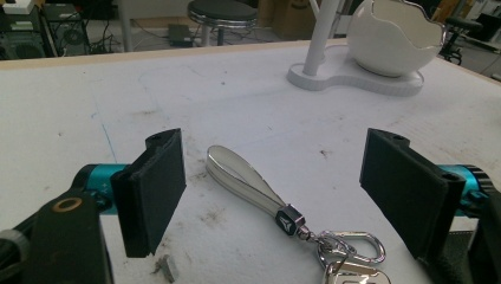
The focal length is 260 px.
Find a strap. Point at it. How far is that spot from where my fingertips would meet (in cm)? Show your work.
Where the fingertips would meet: pixel (272, 158), depth ≈ 11.4 cm
Strap: pixel (231, 169), depth ≈ 20.1 cm
Forward = object depth - fingertip depth = 20.1 - 11.4 = 8.7 cm
Right of the fingertips ≈ -2.5 cm
Down from the fingertips ≈ 1.4 cm
Straight-line distance = √(forward² + right² + down²) = √(8.7² + (-2.5)² + 1.4²) = 9.2 cm
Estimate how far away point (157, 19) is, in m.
2.224
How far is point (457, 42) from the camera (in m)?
3.183
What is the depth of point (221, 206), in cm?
18.3
